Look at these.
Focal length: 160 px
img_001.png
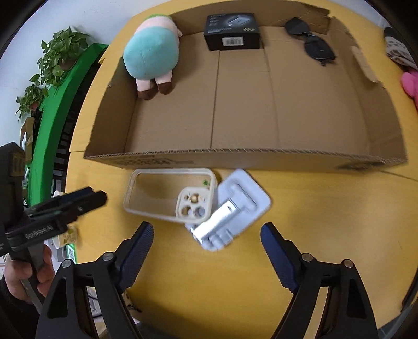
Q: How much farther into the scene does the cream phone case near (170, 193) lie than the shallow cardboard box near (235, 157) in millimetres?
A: 82 millimetres
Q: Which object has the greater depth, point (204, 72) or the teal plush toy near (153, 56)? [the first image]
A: point (204, 72)
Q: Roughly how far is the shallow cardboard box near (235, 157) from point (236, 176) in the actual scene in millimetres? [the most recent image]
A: 49 millimetres
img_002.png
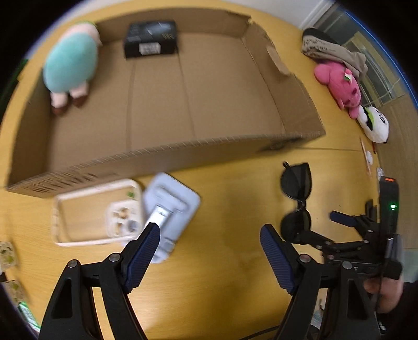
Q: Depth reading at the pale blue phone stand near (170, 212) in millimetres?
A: 181 millimetres
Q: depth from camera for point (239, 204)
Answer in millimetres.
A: 216 millimetres
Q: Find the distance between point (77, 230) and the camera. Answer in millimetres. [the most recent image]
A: 157 millimetres
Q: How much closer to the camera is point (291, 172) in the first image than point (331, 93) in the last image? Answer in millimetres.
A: 166 millimetres
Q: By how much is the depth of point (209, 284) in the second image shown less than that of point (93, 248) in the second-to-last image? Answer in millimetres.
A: 110 millimetres
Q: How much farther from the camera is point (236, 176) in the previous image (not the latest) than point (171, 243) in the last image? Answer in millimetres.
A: 29 millimetres
